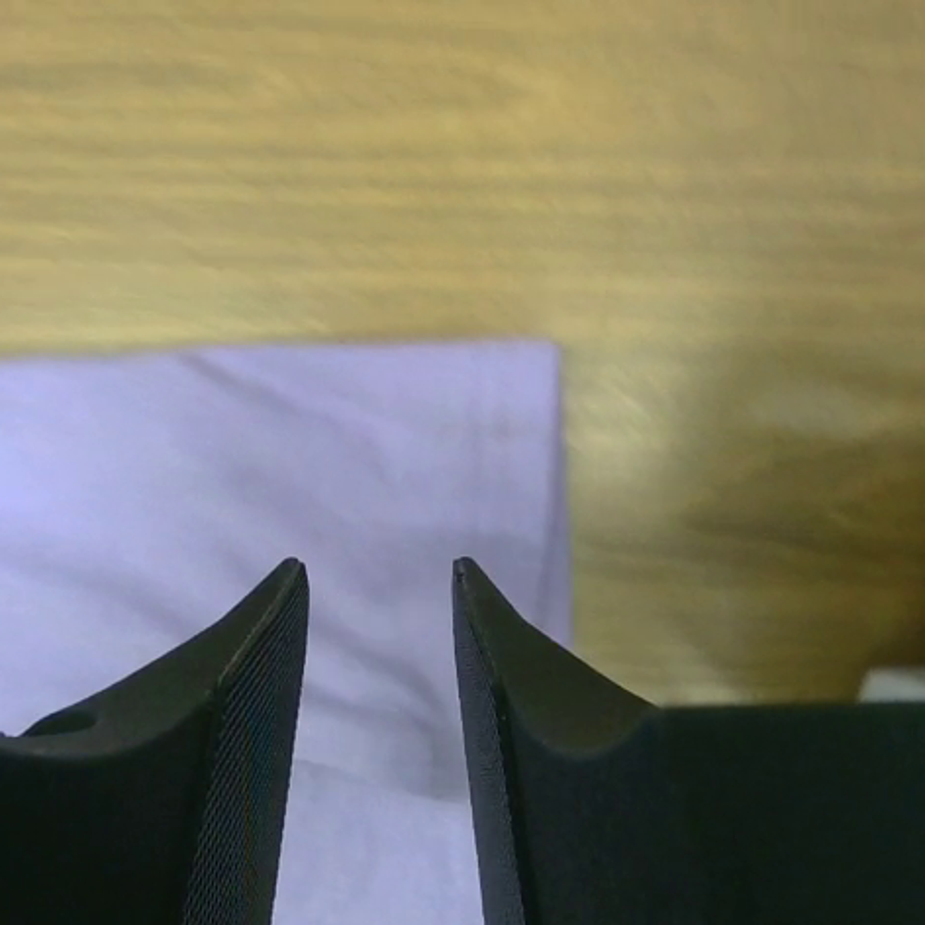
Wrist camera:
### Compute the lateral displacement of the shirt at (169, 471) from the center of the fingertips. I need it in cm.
5.8 centimeters left

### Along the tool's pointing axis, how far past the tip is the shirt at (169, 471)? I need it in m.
0.055 meters

